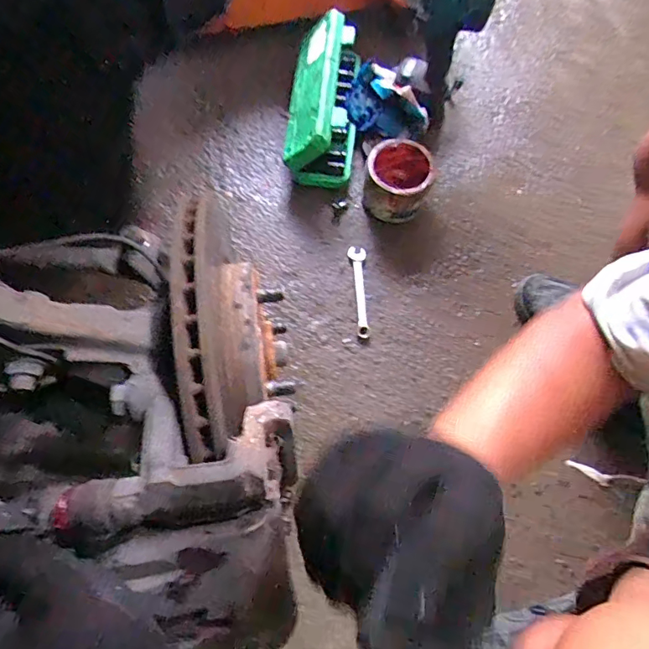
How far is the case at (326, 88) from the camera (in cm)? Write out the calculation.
Edge pixels: (333, 8), (313, 187)
Physical size across the view ≈ 29.2 cm
Size in the image = sqrt((333 - 313)^2 + (187 - 8)^2) = 180 px
Focal length ≈ 480 px
Distance from the camera = focal length * physical size / size in the image = 480 * 29.2 / 180 = 77.9 cm
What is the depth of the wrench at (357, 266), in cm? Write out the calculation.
Edge pixels: (356, 246), (360, 339)
Physical size across the view ≈ 14.0 cm
Size in the image = sqrt((360 - 356)^2 + (339 - 246)^2) = 93 px
Distance from the camera = focal length * physical size / size in the image = 480 * 14.0 / 93 = 72.3 cm
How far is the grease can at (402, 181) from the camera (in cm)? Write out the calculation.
Edge pixels: (398, 139), (398, 223)
Physical size across the view ≈ 13.0 cm
Size in the image = 223 - 139 = 84 px
Distance from the camera = focal length * physical size / size in the image = 480 * 13.0 / 84 = 74.3 cm
